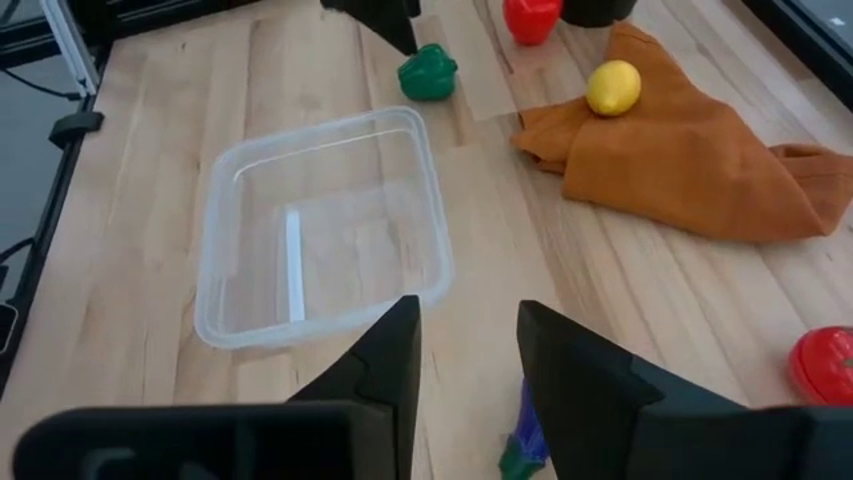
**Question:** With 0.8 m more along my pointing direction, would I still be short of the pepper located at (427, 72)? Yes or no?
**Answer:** No

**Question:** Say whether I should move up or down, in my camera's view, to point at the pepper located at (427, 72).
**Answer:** Should be up.

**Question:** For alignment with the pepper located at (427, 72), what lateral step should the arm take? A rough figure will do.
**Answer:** About 0.01 m left, I think.

